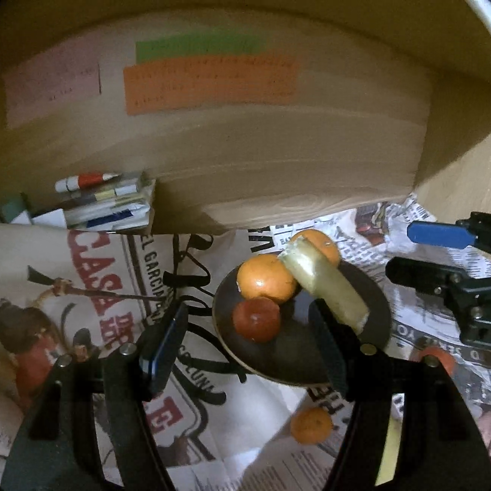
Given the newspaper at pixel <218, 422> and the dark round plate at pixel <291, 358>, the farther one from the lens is the dark round plate.
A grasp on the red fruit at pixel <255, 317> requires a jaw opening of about 4.2 cm.
